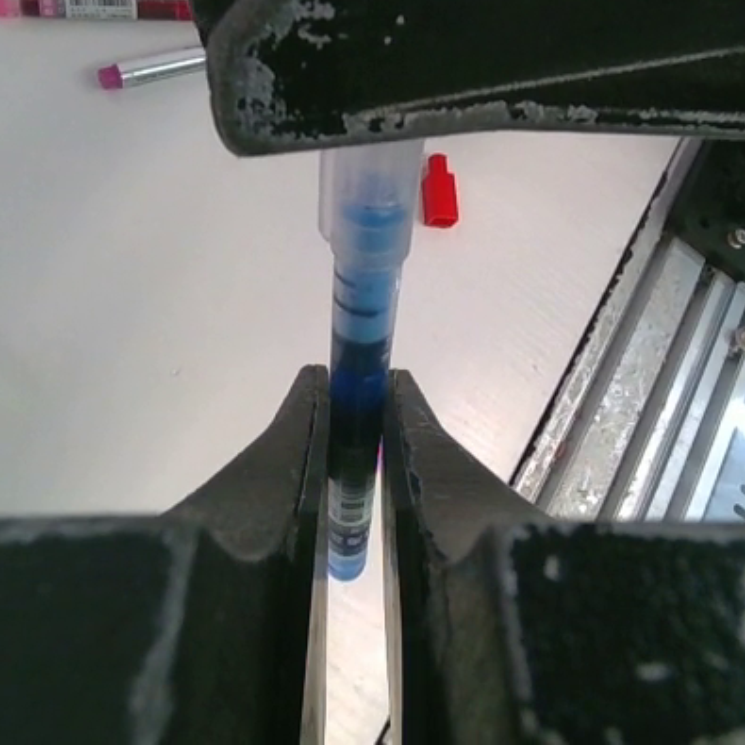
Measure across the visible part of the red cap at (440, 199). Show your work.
Actual size ≈ 3.6 cm
Opposite edges: (440, 153), (440, 227)
Apparent size = 227 - 153 = 74 px
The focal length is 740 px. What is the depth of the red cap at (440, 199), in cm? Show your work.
Distance = focal length · actual size / apparent size = 740 · 3.6 / 74 = 36.0 cm
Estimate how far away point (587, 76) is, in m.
0.08
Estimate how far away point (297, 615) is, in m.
0.07
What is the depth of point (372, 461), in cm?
13.3
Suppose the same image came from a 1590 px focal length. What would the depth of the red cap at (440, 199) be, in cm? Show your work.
Distance = focal length · actual size / apparent size = 1590 · 3.6 / 74 = 77.4 cm
